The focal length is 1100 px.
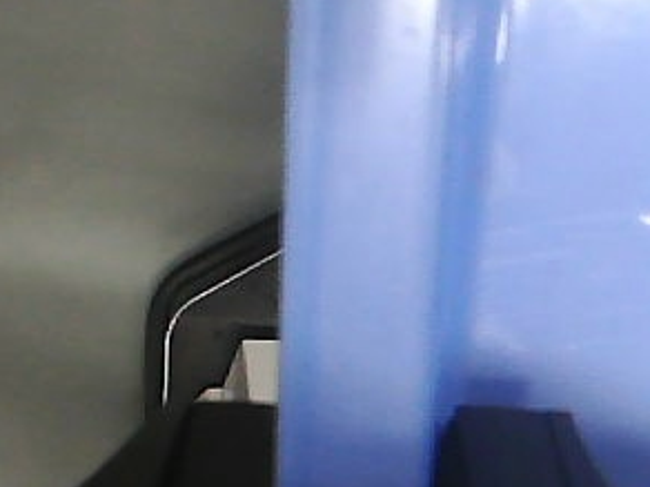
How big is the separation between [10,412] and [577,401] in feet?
2.926

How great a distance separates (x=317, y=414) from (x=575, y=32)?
56mm

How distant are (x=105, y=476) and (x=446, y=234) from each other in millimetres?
43

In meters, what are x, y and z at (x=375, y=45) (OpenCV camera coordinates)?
(0.004, -0.018, 0.097)

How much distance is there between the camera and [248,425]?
0.110 m

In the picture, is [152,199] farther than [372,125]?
Yes

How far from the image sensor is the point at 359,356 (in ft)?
0.347

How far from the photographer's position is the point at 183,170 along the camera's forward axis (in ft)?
3.118

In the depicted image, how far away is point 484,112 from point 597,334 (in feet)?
0.107

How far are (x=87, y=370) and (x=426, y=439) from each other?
2.942 feet

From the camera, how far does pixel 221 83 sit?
3.140ft

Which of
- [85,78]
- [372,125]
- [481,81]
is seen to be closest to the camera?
[372,125]

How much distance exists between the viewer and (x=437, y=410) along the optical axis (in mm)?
113

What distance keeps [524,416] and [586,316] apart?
1.07 inches

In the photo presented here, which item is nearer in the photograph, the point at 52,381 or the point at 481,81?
the point at 481,81

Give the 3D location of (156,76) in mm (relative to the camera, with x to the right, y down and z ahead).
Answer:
(-143, -143, 943)

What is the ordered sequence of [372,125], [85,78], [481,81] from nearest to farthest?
[372,125] → [481,81] → [85,78]

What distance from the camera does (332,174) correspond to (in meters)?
0.101

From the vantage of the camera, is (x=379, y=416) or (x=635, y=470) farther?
(x=635, y=470)

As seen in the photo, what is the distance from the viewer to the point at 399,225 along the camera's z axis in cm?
10.3

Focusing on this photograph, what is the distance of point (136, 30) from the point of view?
3.087 feet

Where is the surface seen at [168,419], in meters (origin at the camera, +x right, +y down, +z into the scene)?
(-0.016, 0.018, 0.112)

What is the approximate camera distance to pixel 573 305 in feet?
0.450
